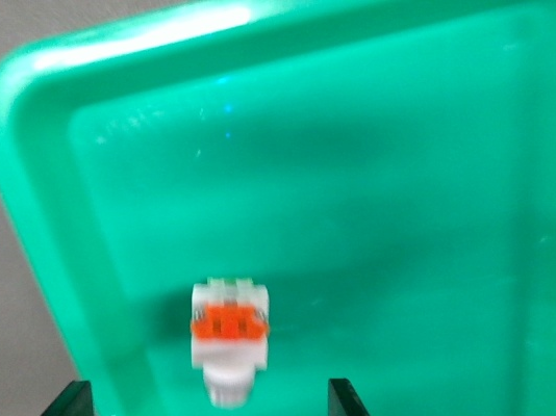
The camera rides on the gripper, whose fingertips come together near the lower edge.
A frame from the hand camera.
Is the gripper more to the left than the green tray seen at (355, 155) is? Yes.
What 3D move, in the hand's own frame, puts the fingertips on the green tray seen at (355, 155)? 0.066 m to the right, 0.106 m up and 0.035 m forward.
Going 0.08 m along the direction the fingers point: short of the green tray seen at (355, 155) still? No.
